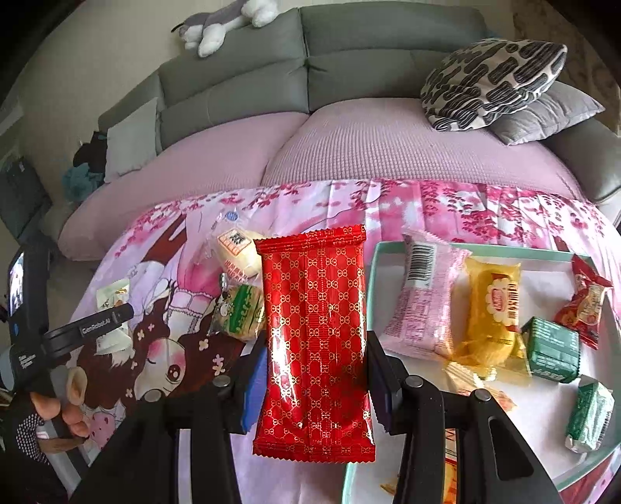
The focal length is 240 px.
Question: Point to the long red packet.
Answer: (314, 341)

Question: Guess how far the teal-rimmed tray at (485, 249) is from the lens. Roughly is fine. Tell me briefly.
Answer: Depth: 182mm.

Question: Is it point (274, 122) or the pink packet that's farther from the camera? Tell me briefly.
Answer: Point (274, 122).

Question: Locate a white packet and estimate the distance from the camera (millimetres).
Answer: (113, 295), 207mm

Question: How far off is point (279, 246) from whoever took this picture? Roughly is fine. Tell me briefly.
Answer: Roughly 109mm.

